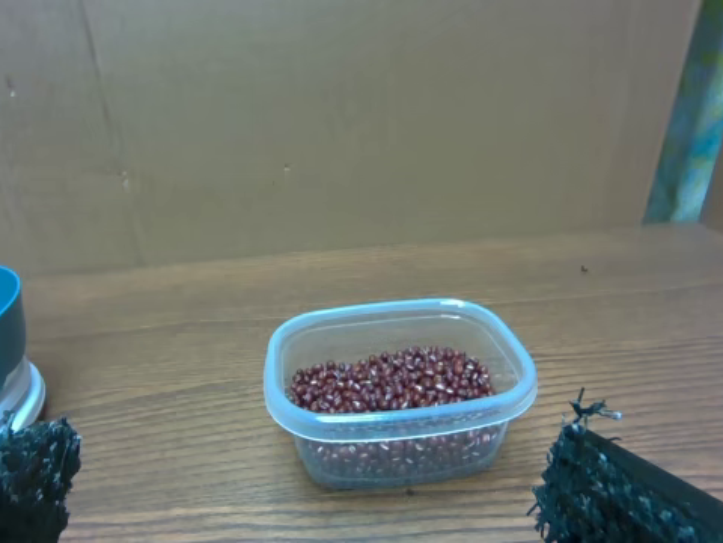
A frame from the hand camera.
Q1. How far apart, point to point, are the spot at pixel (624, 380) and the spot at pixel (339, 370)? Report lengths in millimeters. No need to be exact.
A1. A straight line from the spot at pixel (624, 380) to the spot at pixel (339, 370) would be 220 millimetres long.

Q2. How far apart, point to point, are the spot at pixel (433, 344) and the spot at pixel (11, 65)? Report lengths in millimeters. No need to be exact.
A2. A straight line from the spot at pixel (433, 344) to the spot at pixel (11, 65) would be 517 millimetres long.

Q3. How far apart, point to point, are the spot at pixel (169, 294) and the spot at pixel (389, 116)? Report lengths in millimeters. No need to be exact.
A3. A straight line from the spot at pixel (169, 294) to the spot at pixel (389, 116) would be 323 millimetres long.

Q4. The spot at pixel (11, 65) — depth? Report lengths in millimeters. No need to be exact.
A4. The spot at pixel (11, 65) is at a depth of 483 millimetres.

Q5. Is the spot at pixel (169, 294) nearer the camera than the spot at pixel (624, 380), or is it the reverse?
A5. Weighing the spot at pixel (169, 294) against the spot at pixel (624, 380) for camera distance, the nearer is the spot at pixel (624, 380).

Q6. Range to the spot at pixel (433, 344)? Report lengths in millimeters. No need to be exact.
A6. Looking through the camera, the spot at pixel (433, 344) is about 365 millimetres away.

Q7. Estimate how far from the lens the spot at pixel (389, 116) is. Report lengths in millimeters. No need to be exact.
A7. The spot at pixel (389, 116) lies at roughly 568 millimetres from the camera.

